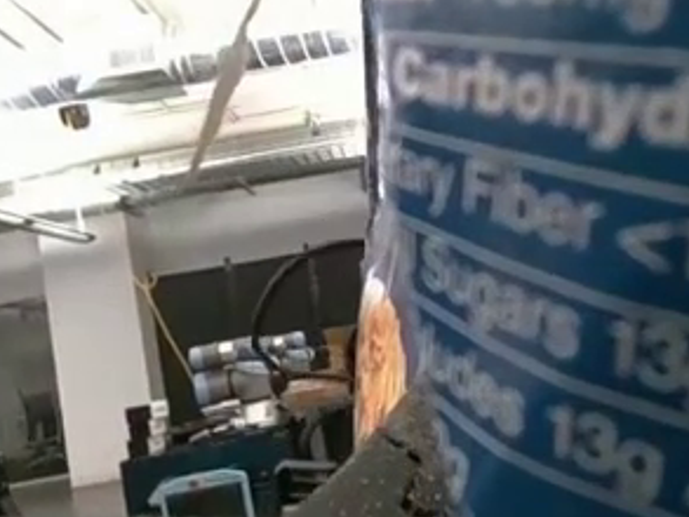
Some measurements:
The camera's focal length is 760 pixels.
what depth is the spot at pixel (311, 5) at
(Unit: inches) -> Maybe 142.7 in.
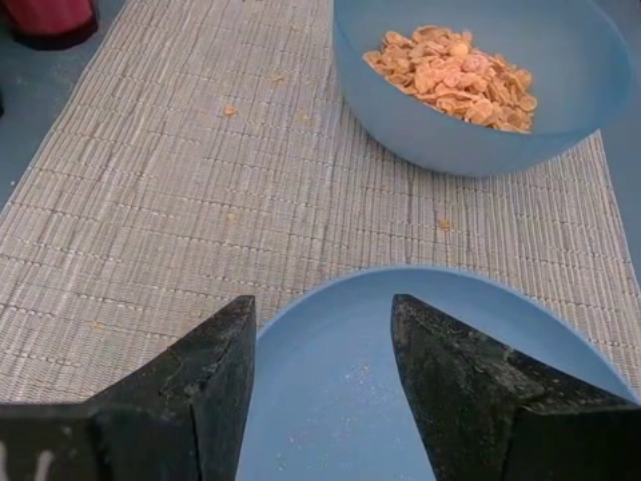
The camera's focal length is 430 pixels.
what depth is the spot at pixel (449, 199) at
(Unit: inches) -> Maybe 10.6 in.
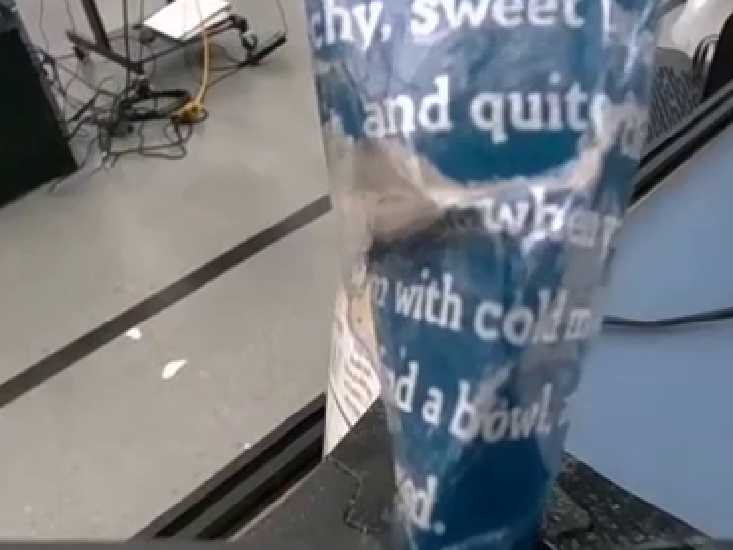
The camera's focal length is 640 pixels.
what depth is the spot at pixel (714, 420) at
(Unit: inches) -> Maybe 10.4 in.
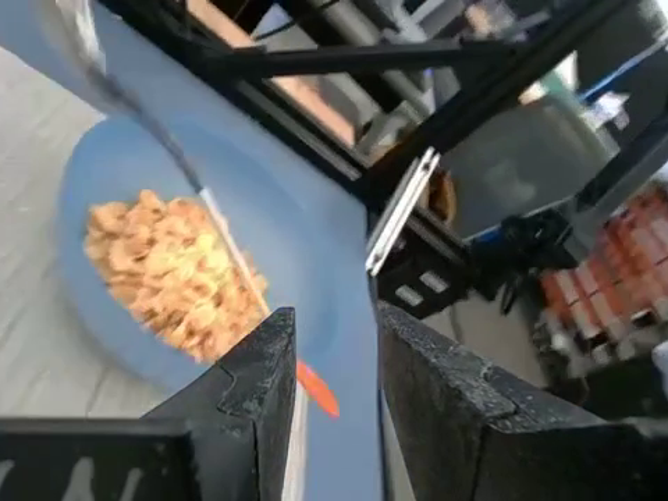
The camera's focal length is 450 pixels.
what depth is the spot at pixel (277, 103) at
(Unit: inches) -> Maybe 19.6 in.
